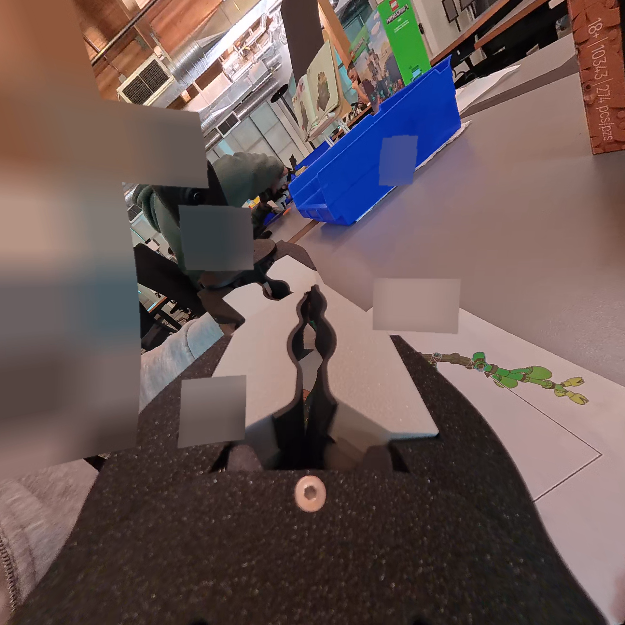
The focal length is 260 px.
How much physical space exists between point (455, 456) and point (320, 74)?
48.09 inches

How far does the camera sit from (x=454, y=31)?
13.774 feet

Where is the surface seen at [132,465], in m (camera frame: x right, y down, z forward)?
(-0.039, 0.033, 0.057)

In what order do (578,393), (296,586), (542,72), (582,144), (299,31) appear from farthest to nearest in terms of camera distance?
(299,31)
(542,72)
(582,144)
(578,393)
(296,586)

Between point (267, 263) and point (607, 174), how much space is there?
252mm

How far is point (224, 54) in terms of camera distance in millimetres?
4610

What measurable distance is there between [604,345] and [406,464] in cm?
12.4

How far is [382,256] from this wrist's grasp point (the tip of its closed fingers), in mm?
194

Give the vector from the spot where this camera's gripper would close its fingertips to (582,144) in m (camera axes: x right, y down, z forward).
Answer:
(0.232, -0.133, 0.081)

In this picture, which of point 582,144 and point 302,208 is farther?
point 302,208

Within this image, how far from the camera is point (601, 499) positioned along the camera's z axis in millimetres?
86

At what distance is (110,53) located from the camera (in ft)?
10.99

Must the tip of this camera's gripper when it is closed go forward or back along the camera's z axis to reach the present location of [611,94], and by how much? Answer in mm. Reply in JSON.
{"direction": "forward", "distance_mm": 31}

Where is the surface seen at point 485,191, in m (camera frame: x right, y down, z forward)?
(0.177, -0.124, 0.268)

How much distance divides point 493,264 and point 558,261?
3.6 centimetres

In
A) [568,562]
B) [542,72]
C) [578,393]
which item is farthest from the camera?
[542,72]

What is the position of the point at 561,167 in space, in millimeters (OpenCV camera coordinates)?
(209, -122, 221)

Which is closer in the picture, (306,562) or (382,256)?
(306,562)

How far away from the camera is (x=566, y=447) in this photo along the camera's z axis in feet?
0.33

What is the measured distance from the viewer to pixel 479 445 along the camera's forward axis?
0.200 ft

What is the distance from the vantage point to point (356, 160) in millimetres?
416

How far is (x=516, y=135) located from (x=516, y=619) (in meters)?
0.43

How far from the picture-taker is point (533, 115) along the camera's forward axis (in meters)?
0.32

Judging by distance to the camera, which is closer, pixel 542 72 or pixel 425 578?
pixel 425 578

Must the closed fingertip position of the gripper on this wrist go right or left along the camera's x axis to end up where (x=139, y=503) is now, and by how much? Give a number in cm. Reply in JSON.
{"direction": "left", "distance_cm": 3.2}

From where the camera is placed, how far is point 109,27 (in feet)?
10.02

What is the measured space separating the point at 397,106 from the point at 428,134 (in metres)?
0.08
